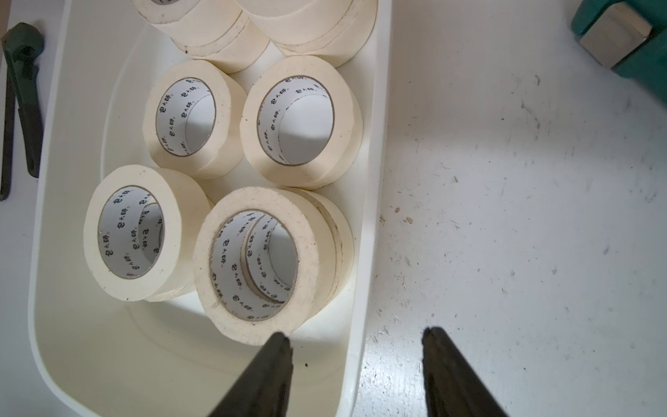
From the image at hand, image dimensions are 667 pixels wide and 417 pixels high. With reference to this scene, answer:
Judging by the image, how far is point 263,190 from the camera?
214 millimetres

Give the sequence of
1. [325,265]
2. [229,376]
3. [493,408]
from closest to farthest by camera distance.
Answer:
[493,408] < [325,265] < [229,376]

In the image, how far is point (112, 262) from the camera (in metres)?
0.270

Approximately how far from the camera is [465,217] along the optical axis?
0.769 ft

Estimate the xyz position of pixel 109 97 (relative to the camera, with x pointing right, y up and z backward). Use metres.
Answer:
(-0.247, 0.115, -0.305)

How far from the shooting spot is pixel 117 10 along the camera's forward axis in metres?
0.289

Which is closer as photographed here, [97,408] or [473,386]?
[473,386]

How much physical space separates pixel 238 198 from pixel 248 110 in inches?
3.68

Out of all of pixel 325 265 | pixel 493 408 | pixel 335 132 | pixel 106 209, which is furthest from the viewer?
pixel 106 209

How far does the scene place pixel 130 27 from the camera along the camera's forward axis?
0.985ft

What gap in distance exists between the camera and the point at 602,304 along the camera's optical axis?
202 millimetres

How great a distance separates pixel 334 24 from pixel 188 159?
19.3 centimetres

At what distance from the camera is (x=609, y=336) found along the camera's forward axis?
0.659 feet

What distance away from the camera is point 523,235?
8.67 inches

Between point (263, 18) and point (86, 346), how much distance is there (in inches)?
13.54

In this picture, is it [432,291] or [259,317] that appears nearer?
[259,317]

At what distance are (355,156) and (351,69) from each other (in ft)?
0.280

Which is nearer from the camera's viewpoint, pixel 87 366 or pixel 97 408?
pixel 97 408

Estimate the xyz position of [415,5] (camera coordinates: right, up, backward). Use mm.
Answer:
(82, 189, -254)

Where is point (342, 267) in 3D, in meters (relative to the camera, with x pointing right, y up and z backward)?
(0.009, -0.047, -0.232)

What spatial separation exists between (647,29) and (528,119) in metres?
0.081

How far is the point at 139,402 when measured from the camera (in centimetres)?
25.6

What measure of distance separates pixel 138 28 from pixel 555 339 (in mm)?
504
